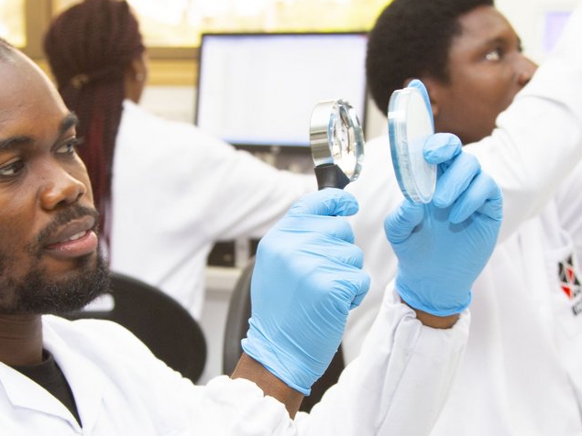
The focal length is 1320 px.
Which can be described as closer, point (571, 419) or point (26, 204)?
point (26, 204)

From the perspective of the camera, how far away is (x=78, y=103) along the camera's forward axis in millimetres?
2875

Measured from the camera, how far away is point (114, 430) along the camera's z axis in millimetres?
1218

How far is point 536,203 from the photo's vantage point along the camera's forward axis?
1611 millimetres

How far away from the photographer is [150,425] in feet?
4.21

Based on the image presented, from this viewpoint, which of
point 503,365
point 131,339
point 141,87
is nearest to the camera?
point 131,339

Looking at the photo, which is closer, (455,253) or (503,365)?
(455,253)

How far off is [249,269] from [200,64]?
1402 mm

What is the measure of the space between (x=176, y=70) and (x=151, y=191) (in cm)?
96

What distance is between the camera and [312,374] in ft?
3.57

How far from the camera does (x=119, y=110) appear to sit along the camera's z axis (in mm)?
2823

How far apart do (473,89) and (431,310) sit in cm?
56

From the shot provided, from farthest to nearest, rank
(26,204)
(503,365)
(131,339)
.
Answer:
1. (503,365)
2. (131,339)
3. (26,204)

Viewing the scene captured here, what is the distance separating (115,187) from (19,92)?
5.33ft

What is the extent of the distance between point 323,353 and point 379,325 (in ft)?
0.73

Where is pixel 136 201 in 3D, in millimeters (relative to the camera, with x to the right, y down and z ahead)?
(-323, -33, 2754)

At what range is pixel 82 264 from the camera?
1147mm

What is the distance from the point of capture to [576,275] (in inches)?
74.9

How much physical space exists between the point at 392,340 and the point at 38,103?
1.34 ft

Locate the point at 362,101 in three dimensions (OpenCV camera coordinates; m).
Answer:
(0.18, -0.29, 3.29)

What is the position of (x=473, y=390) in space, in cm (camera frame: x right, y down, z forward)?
(23, 22, 165)

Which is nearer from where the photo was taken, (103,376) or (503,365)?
(103,376)

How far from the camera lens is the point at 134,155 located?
276 centimetres
